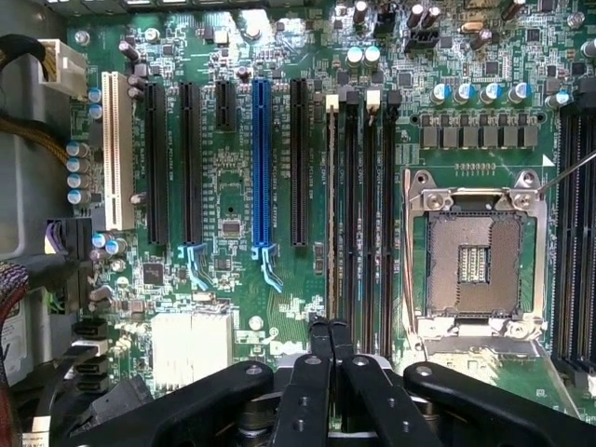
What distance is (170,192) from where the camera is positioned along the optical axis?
211 millimetres

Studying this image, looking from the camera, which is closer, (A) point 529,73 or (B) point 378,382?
(B) point 378,382

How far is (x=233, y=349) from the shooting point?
0.215 meters

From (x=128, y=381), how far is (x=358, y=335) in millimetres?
120

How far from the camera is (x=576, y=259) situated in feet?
0.641

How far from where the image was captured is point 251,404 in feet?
0.321

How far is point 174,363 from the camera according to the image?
209 mm

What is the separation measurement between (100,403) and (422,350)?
0.163m

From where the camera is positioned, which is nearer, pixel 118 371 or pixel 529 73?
pixel 529 73

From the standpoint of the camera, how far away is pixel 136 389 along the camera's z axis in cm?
17.4

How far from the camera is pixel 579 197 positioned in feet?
0.636

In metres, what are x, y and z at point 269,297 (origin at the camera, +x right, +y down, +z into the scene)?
(-0.016, 0.040, 0.211)

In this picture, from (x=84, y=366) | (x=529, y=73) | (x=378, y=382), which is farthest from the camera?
(x=84, y=366)

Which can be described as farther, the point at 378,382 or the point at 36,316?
the point at 36,316

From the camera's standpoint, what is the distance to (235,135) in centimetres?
20.7

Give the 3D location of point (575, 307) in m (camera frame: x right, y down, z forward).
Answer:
(0.151, 0.044, 0.197)

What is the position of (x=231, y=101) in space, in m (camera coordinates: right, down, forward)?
(-0.036, -0.069, 0.200)

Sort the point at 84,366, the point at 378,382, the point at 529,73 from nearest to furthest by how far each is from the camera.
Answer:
the point at 378,382, the point at 529,73, the point at 84,366

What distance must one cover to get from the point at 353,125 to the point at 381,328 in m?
0.113

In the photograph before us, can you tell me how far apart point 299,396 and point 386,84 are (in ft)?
0.557

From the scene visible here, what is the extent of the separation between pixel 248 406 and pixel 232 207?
12.9 cm

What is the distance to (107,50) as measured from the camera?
209 millimetres

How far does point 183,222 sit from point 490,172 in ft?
0.562
